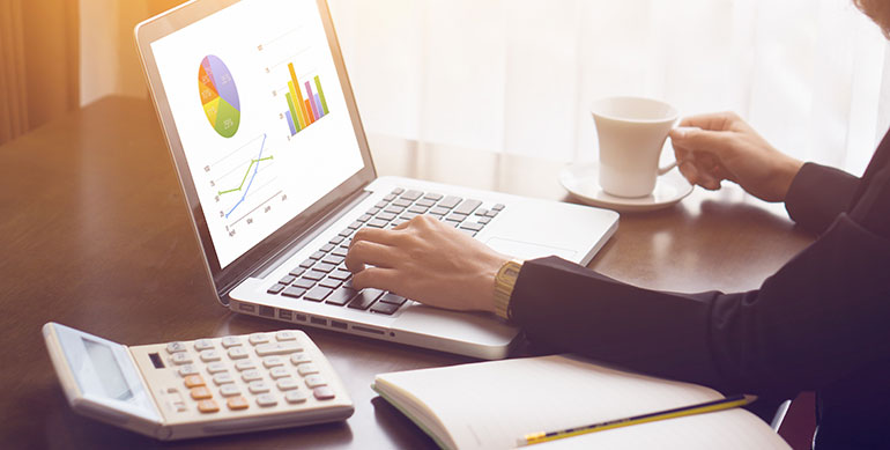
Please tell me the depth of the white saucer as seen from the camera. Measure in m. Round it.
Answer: 1.4 m, roughly.
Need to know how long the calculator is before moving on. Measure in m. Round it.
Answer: It's about 0.2 m long.
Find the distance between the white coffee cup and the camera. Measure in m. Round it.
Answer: Looks like 1.3 m.
